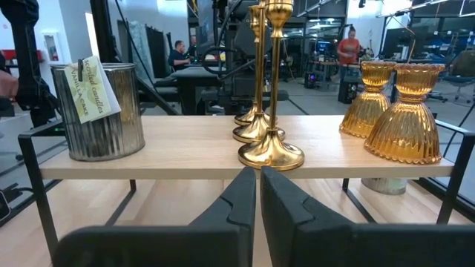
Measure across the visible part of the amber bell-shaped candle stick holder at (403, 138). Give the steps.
Physical span ≈ 9.5 cm
Edges: (402, 161), (405, 63)
Apparent span = sqrt((405 - 402)^2 + (161 - 63)^2) = 98 px
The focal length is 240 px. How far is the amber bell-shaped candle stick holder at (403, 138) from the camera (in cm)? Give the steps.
Depth = focal length * physical span / apparent span = 240 * 9.5 / 98 = 23.3 cm
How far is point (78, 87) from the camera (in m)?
0.220
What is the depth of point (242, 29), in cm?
42.4
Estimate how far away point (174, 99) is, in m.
1.204
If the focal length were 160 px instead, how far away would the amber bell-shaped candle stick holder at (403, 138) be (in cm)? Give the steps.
Depth = focal length * physical span / apparent span = 160 * 9.5 / 98 = 15.5 cm
